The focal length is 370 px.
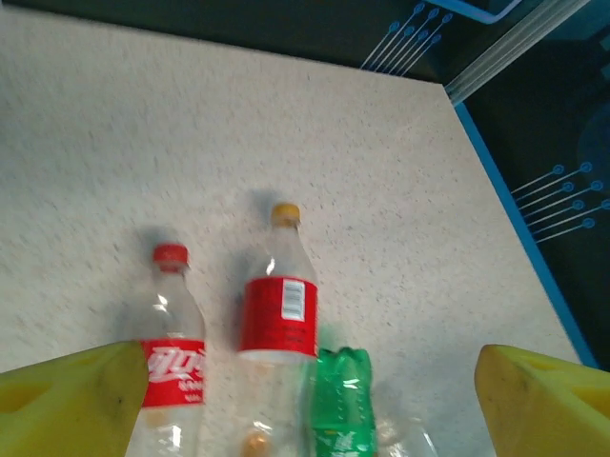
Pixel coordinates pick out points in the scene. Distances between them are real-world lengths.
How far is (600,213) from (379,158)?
413 mm

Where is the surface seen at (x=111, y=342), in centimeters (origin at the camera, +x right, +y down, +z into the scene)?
(-15.7, 9.3, 30.0)

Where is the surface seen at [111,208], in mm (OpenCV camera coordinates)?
(-179, -18, 342)

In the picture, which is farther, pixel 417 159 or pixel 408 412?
pixel 417 159

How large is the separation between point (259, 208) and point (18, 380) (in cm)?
35.9

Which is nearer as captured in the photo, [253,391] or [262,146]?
[253,391]

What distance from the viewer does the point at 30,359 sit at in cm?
27.0

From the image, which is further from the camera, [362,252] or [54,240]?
[362,252]

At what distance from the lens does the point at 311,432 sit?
0.323 metres

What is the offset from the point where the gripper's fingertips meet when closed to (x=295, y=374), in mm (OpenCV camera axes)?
(-10, 111, 274)

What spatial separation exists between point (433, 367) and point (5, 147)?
50.6cm

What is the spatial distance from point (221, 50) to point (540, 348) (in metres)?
0.659

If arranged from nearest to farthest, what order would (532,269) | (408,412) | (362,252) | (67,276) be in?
(67,276) < (408,412) < (362,252) < (532,269)

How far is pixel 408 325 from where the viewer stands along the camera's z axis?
0.468 metres

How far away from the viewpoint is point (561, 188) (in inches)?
26.88

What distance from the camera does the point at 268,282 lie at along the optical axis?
325mm

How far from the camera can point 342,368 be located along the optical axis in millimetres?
337

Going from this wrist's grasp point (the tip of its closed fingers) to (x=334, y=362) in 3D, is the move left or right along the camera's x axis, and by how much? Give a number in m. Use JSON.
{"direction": "right", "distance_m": 0.026}

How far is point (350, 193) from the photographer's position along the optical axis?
510mm

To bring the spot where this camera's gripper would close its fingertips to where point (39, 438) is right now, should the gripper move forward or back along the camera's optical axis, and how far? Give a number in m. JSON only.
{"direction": "back", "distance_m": 0.034}

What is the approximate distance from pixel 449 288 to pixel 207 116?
0.403 meters

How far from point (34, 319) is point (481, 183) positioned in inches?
27.64

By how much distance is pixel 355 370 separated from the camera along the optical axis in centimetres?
33.9

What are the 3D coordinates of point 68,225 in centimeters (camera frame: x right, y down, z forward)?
(-20.5, -0.2, 31.8)

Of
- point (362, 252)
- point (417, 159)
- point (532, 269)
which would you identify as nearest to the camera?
point (362, 252)

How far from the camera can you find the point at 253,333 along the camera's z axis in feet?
1.016

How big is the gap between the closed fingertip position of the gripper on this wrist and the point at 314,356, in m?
0.233
